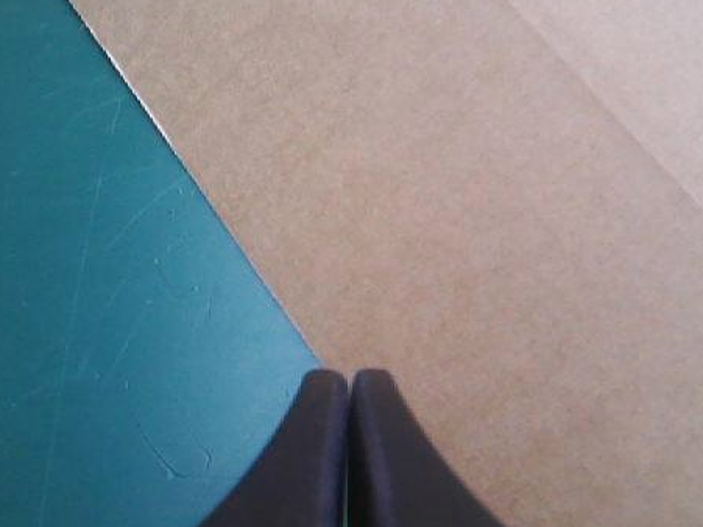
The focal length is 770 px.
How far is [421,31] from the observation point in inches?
8.99

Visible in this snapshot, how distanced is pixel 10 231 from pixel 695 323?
7.54 inches

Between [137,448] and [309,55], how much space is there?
0.400 feet

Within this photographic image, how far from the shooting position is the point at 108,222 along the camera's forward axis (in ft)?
0.728

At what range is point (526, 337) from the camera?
0.678 ft

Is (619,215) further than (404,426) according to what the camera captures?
Yes

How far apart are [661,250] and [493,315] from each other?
49 mm

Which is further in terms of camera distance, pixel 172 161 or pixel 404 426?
pixel 172 161

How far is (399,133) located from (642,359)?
89 mm

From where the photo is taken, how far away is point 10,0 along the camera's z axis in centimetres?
24.1

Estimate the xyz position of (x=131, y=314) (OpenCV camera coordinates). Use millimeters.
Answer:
(-61, 14, 215)

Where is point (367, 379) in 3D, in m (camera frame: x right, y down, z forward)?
(0.002, 0.017, 0.114)

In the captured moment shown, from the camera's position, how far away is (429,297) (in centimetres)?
21.1

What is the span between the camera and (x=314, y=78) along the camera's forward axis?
0.743ft

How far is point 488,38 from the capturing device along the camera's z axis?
0.227m

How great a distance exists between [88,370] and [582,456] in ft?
0.434

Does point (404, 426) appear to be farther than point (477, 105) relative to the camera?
No

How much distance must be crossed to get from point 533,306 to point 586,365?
2.0cm

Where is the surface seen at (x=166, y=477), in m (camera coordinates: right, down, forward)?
(-0.049, 0.056, 0.205)

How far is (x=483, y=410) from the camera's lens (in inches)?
7.99

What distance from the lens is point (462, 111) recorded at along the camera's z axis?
0.222m
